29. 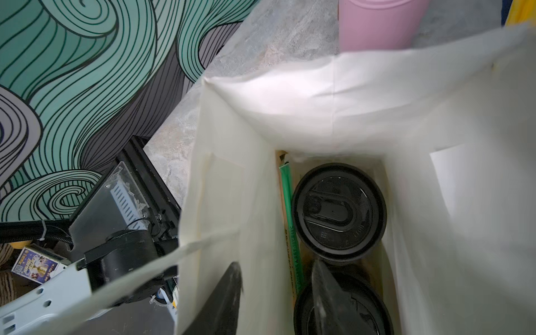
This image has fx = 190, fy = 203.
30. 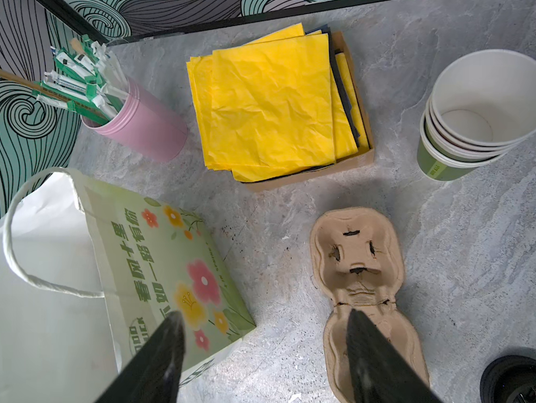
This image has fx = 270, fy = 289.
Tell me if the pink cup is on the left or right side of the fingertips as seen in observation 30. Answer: left
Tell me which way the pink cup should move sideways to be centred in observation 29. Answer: left
